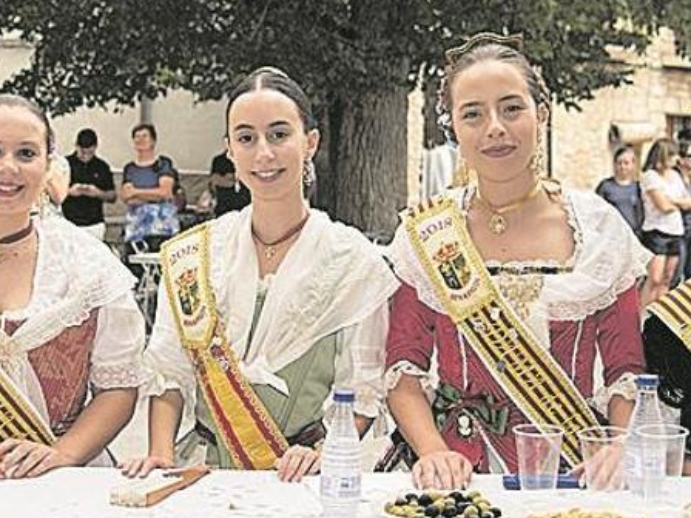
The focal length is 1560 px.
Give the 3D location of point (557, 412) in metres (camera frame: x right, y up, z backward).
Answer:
(0.44, -0.32, -3.23)

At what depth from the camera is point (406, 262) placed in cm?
332

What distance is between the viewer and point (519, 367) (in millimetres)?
3229

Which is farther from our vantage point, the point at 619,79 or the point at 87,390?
the point at 619,79

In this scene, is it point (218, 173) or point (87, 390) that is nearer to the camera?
point (87, 390)

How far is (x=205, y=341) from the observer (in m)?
3.30

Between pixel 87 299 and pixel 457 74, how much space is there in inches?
35.8

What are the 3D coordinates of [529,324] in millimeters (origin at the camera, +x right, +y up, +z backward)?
(379, -135, -3234)

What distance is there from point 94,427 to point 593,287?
108 cm

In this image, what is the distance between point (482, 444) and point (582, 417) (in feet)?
0.74

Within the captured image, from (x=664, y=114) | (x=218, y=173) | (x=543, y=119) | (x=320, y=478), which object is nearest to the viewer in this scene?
(x=320, y=478)

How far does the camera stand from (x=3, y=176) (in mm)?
3170

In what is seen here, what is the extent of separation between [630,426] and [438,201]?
68 cm

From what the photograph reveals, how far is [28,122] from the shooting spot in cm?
319

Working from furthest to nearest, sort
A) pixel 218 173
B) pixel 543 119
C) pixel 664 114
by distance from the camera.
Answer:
pixel 664 114, pixel 218 173, pixel 543 119

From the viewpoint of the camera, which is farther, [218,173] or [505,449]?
[218,173]

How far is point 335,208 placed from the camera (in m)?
11.6

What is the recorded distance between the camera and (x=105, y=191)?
40.0ft

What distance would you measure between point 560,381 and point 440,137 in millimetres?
12130

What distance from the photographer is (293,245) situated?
3.37 m

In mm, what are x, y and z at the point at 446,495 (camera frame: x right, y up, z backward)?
(175, -411, -2720)

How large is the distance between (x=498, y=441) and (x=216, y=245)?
740mm

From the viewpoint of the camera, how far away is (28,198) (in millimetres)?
3227
